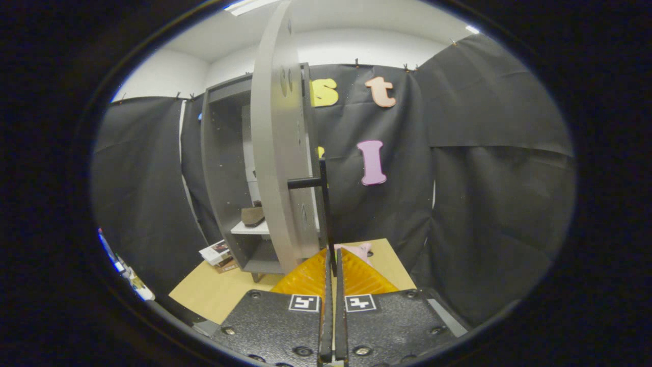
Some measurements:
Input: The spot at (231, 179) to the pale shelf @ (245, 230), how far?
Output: 0.225 meters
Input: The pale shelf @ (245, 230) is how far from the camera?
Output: 0.507 meters
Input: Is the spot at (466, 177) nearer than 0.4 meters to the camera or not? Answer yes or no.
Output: No
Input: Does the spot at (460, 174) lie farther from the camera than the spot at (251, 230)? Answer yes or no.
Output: Yes
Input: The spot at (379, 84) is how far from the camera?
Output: 0.906 meters
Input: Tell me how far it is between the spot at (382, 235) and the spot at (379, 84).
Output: 1.257 meters
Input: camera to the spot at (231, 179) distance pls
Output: 0.544 meters
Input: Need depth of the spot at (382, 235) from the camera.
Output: 1.110 meters
